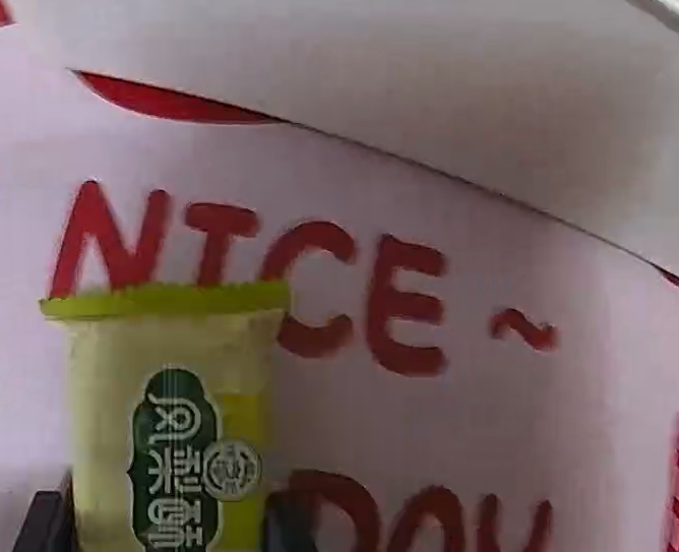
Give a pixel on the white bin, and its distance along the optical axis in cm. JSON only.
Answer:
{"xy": [362, 0], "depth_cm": 9.6}

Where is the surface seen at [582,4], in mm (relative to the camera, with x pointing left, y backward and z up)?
(-39, -83, 40)

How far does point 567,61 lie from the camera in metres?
0.096

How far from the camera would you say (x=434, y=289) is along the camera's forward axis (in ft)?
0.458

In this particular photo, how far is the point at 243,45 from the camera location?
115 mm

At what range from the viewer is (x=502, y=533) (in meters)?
0.128

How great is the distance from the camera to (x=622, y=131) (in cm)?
10.9

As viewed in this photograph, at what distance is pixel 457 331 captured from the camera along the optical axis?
0.138m

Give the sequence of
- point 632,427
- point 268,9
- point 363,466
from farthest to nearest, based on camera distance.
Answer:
point 632,427
point 363,466
point 268,9

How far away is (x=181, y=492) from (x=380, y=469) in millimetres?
44

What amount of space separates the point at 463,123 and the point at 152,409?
0.267ft

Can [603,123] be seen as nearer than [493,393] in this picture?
Yes

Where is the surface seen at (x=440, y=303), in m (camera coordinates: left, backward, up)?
(-0.023, -0.139, -0.006)

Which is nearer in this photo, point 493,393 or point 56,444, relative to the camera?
point 56,444

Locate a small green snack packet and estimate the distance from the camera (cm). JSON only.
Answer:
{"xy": [172, 451], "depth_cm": 9.9}

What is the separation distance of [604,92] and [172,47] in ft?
0.273

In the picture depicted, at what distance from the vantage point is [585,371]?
0.476 feet

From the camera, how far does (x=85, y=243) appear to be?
0.122 metres
